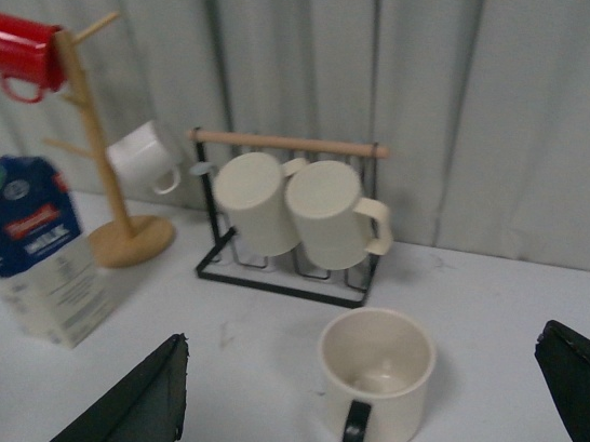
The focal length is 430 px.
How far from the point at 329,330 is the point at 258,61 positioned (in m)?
0.307

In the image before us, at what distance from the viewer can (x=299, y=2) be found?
45.2 cm

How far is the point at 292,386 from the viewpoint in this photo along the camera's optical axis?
1.365ft

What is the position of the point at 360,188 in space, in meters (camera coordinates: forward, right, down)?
(0.418, 0.064, -0.031)

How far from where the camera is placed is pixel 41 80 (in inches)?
18.10

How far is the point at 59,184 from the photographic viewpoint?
42.9cm

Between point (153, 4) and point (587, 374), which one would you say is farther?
point (153, 4)

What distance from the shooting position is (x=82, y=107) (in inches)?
19.50

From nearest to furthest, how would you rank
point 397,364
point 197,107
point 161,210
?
point 397,364
point 197,107
point 161,210

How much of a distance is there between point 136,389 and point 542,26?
445mm

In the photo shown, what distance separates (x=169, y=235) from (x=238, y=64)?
10.44 inches

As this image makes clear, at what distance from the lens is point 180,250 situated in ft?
2.060

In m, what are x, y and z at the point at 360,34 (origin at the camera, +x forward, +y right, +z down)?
(0.436, 0.066, -0.187)

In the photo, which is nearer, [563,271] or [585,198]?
[585,198]

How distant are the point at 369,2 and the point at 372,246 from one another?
9.49 inches

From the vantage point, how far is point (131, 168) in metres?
0.537

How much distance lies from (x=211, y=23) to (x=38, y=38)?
0.179m

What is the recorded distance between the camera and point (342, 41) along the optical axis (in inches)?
17.57

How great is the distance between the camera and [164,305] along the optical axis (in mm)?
530

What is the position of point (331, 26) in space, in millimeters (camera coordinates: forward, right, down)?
(440, 37, -196)

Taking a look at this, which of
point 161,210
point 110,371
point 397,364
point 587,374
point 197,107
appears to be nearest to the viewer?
point 587,374

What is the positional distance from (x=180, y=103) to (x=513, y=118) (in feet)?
1.309

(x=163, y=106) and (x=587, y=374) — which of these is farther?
(x=163, y=106)
